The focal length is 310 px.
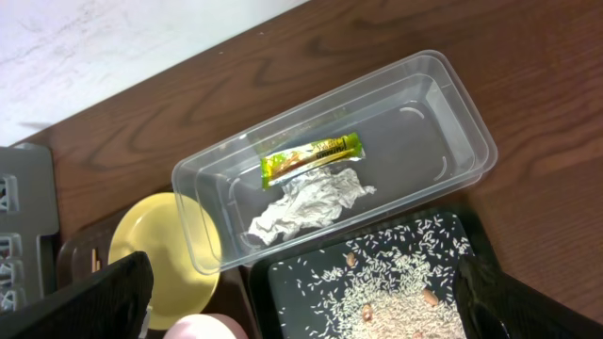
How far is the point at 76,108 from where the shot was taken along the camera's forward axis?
546 mm

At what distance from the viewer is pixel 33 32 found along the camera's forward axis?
382 millimetres

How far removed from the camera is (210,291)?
410 millimetres

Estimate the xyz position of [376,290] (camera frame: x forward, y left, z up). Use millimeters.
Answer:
(363, -92, -146)

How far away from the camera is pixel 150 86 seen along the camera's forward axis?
0.520 meters

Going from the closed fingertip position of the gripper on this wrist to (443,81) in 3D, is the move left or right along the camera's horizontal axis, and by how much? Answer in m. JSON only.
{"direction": "right", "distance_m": 0.142}

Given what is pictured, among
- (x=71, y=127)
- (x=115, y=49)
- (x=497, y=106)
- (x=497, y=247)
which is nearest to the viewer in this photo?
(x=497, y=247)

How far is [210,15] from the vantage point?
44.0cm

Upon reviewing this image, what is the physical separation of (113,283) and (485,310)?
0.313 ft

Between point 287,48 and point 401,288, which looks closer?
point 401,288

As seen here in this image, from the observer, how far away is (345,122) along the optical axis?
0.399 m

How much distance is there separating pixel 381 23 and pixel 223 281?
1.377 ft

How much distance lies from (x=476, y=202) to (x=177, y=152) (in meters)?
0.422

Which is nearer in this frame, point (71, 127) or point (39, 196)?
point (39, 196)

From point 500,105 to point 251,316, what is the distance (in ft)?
1.344

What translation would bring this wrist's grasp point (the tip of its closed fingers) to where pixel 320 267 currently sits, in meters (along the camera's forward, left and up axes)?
(0.291, -0.028, -0.091)

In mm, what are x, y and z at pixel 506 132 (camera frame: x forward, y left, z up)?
(359, -246, 42)

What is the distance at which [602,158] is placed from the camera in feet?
1.080

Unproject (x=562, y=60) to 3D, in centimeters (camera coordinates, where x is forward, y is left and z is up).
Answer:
(35.7, -31.2, 12.7)

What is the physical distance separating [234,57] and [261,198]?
0.231 m

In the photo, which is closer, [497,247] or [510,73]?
[497,247]

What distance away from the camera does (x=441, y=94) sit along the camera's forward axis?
31.8 cm

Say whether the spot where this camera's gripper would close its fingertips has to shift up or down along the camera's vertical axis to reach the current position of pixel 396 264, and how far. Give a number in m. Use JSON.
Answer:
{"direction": "down", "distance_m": 0.079}

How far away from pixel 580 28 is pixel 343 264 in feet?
1.304

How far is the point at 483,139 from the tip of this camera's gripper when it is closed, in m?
0.246

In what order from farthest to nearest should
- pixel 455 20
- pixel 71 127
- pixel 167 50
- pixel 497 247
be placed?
pixel 71 127
pixel 167 50
pixel 455 20
pixel 497 247

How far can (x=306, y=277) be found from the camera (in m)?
0.389
